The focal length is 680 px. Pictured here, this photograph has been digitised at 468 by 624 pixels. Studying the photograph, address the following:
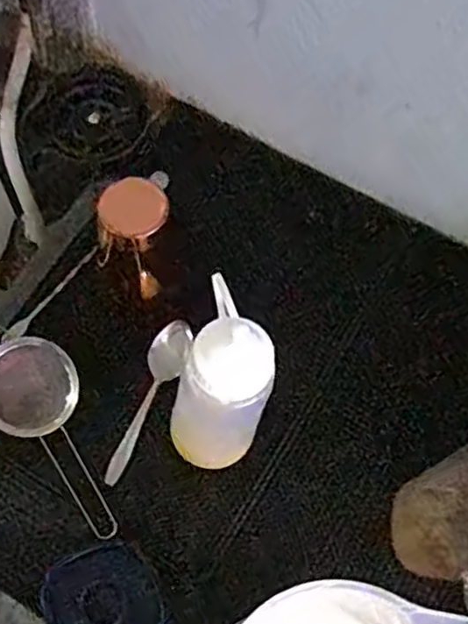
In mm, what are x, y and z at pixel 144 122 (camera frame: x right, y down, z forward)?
(-108, -213, 805)

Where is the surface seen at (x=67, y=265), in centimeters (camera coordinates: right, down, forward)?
(-17.8, -4.7, 70.6)

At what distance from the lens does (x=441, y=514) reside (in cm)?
64.1

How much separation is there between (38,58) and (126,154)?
0.155 meters

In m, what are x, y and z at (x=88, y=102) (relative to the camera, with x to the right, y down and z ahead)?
(-0.169, -0.233, 0.788)

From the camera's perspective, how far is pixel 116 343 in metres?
0.691

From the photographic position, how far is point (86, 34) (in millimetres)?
797

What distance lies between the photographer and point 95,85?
806 mm

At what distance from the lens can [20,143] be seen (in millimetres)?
802

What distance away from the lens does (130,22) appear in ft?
2.573

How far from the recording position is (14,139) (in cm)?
82.2

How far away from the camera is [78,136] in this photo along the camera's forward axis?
78.2cm

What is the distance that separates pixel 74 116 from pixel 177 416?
37.0cm

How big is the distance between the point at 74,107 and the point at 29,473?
0.413 m

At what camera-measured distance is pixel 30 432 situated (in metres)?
0.625
